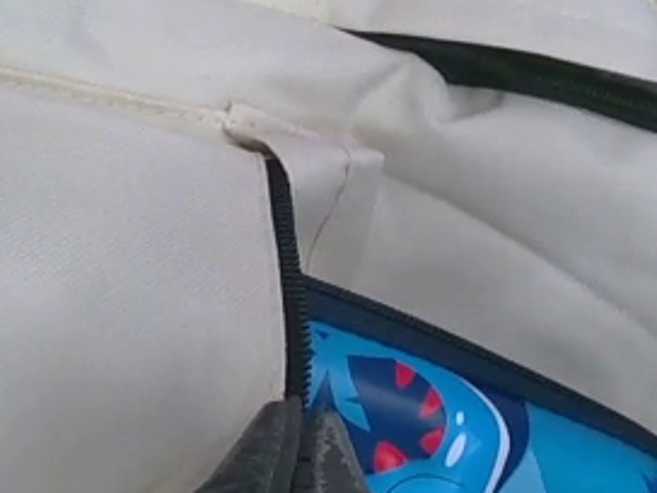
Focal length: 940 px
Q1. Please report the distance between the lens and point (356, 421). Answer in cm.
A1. It's roughly 18.5 cm from the lens.

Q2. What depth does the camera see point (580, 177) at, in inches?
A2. Somewhere near 9.8 in.

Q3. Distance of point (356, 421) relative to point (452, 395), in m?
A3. It comes to 0.024 m.

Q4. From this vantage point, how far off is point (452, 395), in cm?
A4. 19.6 cm, roughly.

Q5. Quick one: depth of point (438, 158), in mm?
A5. Roughly 244 mm.

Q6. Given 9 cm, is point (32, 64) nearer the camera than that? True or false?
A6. False

